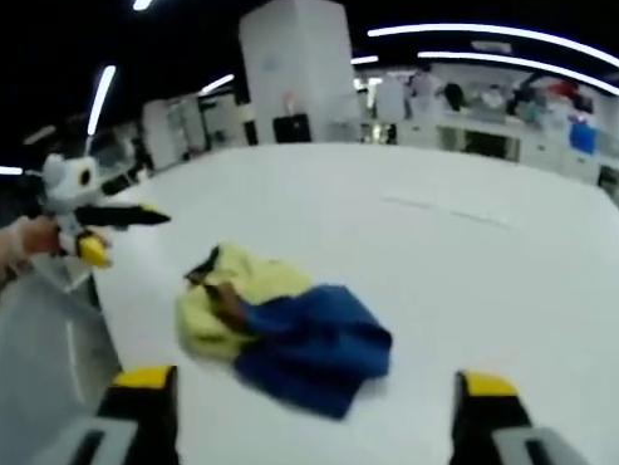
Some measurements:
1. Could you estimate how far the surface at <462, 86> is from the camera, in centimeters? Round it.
466cm
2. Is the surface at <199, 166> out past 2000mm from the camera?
No
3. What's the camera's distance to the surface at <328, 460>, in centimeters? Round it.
14cm
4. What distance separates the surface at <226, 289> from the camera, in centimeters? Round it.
26cm
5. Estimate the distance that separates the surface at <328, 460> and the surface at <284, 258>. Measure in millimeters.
304mm
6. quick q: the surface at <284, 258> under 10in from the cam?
No
